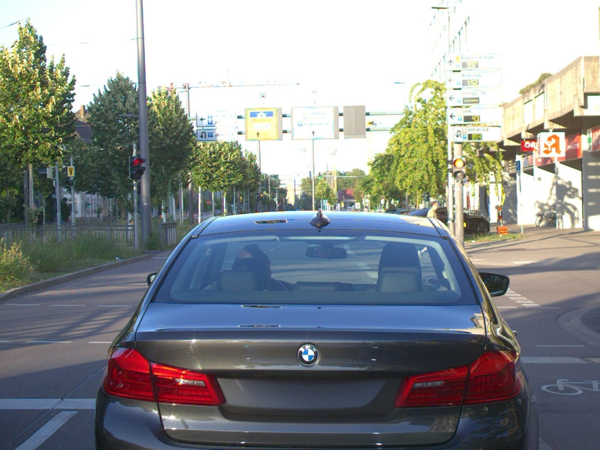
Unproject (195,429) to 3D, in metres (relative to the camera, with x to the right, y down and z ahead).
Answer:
(-0.38, 0.73, 4.64)

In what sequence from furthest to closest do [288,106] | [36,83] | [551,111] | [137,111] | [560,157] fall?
[288,106] → [560,157] → [551,111] → [137,111] → [36,83]

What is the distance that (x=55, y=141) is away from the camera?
35.2 meters

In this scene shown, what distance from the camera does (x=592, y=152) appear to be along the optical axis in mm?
55928

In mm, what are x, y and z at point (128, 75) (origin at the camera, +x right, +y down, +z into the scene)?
(-6964, -6049, 52279)

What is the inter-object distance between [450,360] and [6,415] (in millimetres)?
5458

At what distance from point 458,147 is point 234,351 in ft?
153

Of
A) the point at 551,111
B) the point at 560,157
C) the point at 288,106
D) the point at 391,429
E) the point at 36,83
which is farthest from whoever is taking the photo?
the point at 288,106

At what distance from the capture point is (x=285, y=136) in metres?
75.1

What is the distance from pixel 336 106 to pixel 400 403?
70.7m

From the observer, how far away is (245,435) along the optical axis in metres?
4.63

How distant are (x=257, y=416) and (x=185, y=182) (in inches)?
2677

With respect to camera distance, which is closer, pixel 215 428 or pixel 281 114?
pixel 215 428

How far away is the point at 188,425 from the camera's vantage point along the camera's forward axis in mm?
4624

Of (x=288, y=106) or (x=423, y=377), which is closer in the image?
(x=423, y=377)

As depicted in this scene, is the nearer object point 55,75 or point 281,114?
point 55,75

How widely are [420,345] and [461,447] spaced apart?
1.25 ft

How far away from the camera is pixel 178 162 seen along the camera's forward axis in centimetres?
6262

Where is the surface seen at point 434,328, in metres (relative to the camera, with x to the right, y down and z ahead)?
(0.49, 0.37, 4.67)

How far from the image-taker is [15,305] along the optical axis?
18884 mm

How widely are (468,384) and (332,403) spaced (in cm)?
49

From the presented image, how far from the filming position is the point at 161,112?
2084 inches

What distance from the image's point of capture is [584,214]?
62318 millimetres
